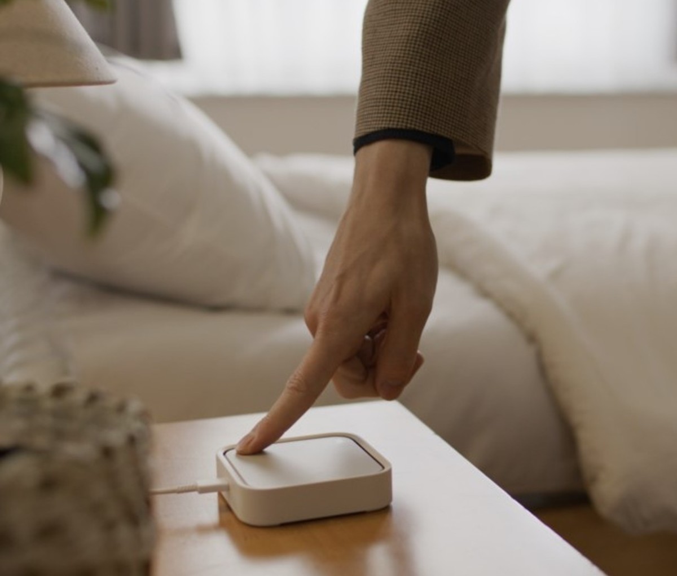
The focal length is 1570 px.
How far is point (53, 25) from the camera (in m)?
0.893
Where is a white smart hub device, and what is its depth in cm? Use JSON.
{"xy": [305, 478], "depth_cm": 90.9}
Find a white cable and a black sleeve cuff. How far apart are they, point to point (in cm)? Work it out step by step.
White cable: at (195, 487), depth ≈ 94.3 cm
Black sleeve cuff: at (416, 136), depth ≈ 99.0 cm
Gap in the image plane ≈ 25.5 cm
Depth gap = 99.0 - 94.3 = 4.7 cm
Straight-line distance = √(gap in the image plane² + depth gap²) = √(25.5² + 4.7²) = 25.9 cm
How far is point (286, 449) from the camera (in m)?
0.963
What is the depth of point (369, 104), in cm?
100.4
